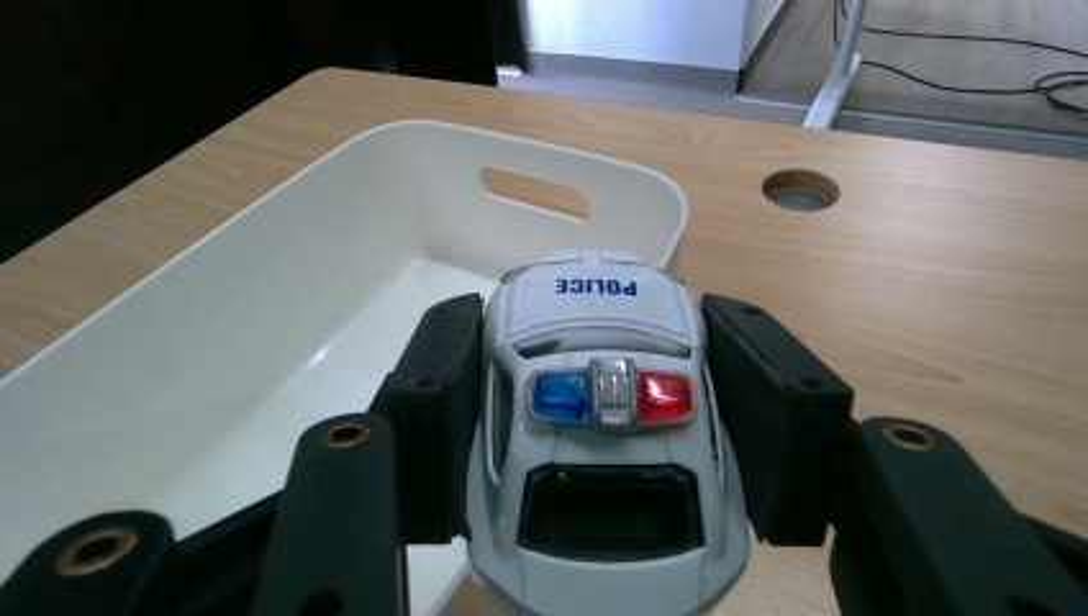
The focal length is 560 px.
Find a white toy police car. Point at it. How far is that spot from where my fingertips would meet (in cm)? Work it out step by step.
Where the fingertips would meet: pixel (587, 339), depth ≈ 11.2 cm
White toy police car: pixel (606, 512), depth ≈ 7.7 cm
Ahead = object depth − fingertip depth = 7.7 − 11.2 = -3.5 cm
Right of the fingertips ≈ 0.0 cm
Down from the fingertips ≈ 2.2 cm
Straight-line distance = √(ahead² + right² + down²) = √((-3.5)² + 0.0² + 2.2²) = 4.1 cm
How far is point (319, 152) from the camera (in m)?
0.506
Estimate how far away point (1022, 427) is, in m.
0.246
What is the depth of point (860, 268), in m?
0.324
